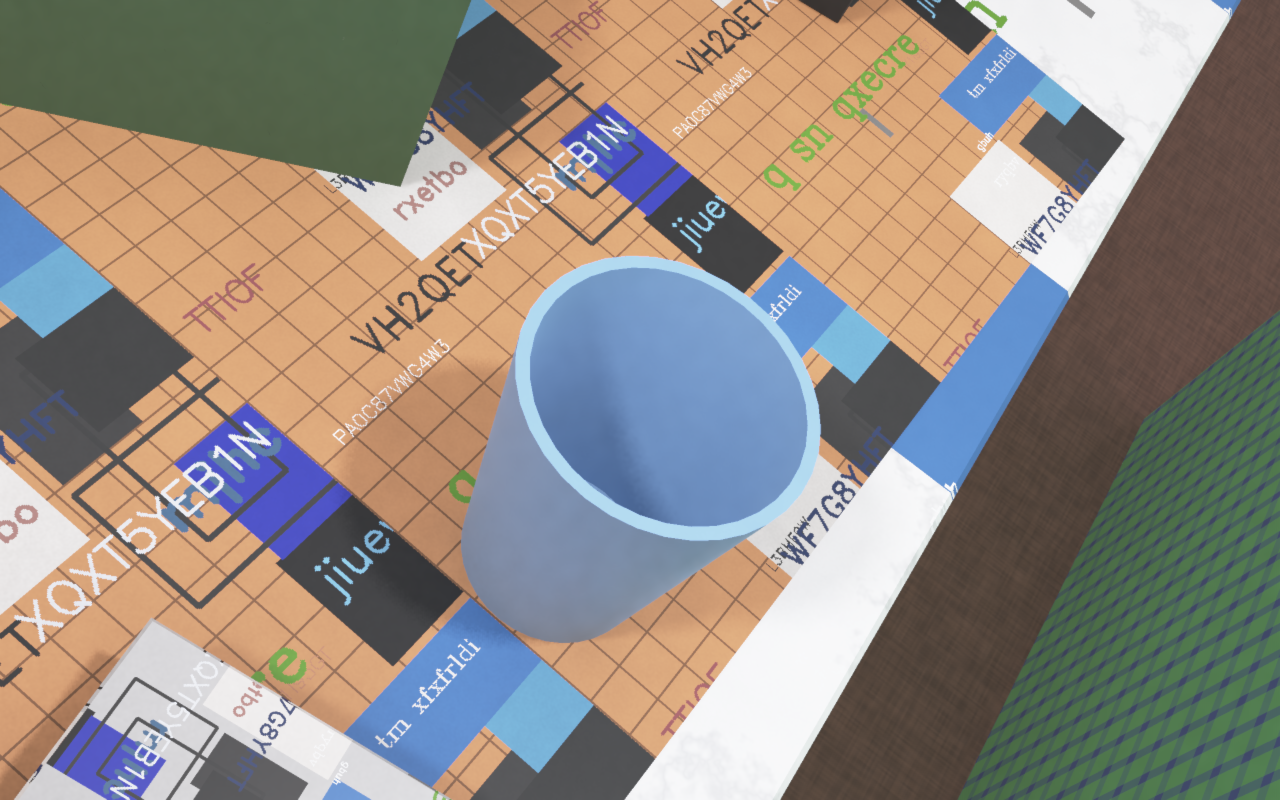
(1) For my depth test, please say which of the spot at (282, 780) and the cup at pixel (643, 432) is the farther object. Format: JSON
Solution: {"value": "cup at pixel (643, 432)"}
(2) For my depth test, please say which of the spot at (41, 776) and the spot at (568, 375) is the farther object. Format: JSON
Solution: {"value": "spot at (568, 375)"}
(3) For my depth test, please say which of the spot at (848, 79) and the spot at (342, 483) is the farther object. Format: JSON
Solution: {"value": "spot at (848, 79)"}
